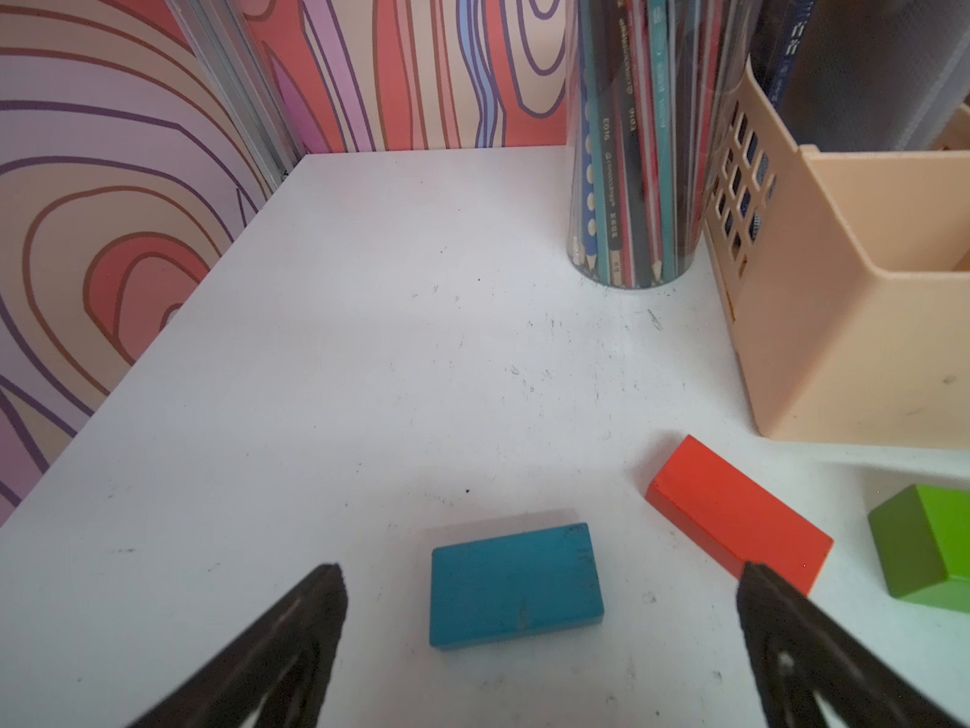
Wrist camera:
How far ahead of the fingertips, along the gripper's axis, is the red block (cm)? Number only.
5.3
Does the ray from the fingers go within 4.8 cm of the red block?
no
